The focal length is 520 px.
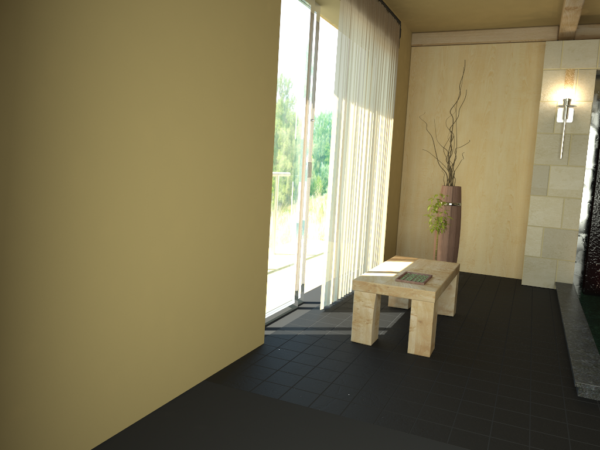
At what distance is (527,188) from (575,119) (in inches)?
33.8

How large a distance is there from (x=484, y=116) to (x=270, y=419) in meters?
4.47

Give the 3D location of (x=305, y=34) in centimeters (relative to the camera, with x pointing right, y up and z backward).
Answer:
(4, 131, -372)

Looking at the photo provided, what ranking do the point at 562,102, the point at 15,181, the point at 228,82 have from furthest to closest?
1. the point at 562,102
2. the point at 228,82
3. the point at 15,181

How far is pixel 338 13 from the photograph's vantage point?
4128mm

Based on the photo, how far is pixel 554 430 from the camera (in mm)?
2294

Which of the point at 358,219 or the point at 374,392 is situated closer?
the point at 374,392

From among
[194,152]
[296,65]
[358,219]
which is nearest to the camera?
[194,152]

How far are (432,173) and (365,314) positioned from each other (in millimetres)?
3095

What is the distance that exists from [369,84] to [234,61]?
2.16 meters

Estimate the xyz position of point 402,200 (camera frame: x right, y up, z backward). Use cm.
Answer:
(120, 20, -609)

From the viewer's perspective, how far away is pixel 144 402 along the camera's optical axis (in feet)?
7.23

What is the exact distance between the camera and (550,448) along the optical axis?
214 centimetres

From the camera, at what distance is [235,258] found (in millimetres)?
2784

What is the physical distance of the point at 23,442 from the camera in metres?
1.67

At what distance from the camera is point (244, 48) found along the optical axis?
8.75 feet

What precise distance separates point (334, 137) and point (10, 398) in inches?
109

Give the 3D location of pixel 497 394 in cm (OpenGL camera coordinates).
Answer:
(101, -90, -264)

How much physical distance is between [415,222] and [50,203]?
192 inches

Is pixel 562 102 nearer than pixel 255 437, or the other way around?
pixel 255 437

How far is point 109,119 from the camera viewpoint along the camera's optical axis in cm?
188

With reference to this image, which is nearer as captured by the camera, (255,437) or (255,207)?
(255,437)

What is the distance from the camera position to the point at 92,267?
187cm
